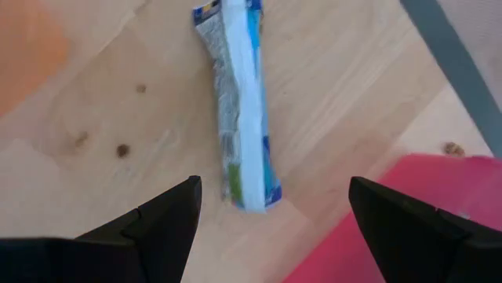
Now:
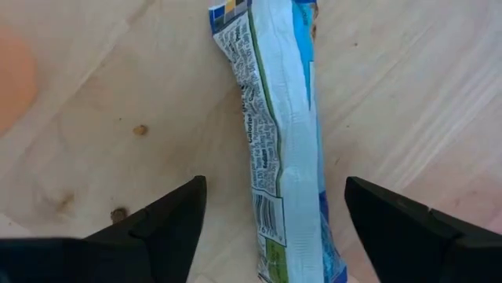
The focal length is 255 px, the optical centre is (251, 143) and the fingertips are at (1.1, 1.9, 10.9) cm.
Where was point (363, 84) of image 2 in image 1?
[295, 65]
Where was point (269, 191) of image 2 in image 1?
[230, 128]
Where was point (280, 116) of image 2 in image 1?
[238, 79]
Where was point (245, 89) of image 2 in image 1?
[216, 61]
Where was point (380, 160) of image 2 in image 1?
[306, 118]
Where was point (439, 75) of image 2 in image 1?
[344, 61]
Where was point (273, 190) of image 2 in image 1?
[233, 128]
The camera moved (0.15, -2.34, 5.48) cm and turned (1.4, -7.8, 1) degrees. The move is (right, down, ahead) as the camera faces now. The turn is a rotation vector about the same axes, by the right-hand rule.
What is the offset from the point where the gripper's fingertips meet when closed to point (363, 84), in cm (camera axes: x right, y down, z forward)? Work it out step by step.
Same point in image 1: (295, 65)
Lens distortion: small
With the camera's turn undone = (295, 65) rotated by (-1.4, 7.8, -1) degrees = (330, 68)
Shift in x = 330 − 363 = -33 px
Pixels from centre = 330 − 251 = 79 px
Depth = (focal length × move right − pixels from centre × move ahead) / shift = (255 × 0.15 − 79 × 5.48) / (-33) = (38.25 − 432.92) / (-33) = -394.67 / (-33) = 12.0 cm
Right of the camera = (x − centre x) × depth / focal length = (363 − 251) × 12.0 / 255 = 5.3 cm
Down from the camera = (y − centre y) × depth / focal length = (84 − 143) × 12.0 / 255 = -2.8 cm
Offset = (right, down, depth) − fingertips = (5.3, -2.8, 12.0) − (1.1, 1.9, 10.9) = (4.2, -4.7, 1.1) cm
Between the fingers? no
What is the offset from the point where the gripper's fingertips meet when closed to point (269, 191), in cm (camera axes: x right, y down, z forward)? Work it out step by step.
Same point in image 1: (230, 128)
Lens distortion: small
With the camera's turn undone = (230, 128) rotated by (-1.4, 7.8, -1) degrees = (265, 134)
Shift in y = 134 − 191 = -57 px
Pixels from centre = 134 − 143 = -9 px
Depth = (focal length × move down − pixels from centre × move ahead) / shift = (255 × (-2.34) − (-9) × 5.48) / (-57) = (-596.7 − (-49.32)) / (-57) = -547.38 / (-57) = 9.6 cm
Right of the camera = (x − centre x) × depth / focal length = (269 − 251) × 9.6 / 255 = 0.7 cm
Down from the camera = (y − centre y) × depth / focal length = (191 − 143) × 9.6 / 255 = 1.8 cm
Offset = (right, down, depth) − fingertips = (0.7, 1.8, 9.6) − (1.1, 1.9, 10.9) = (-0.4, -0.1, -1.3) cm
Between the fingers? yes
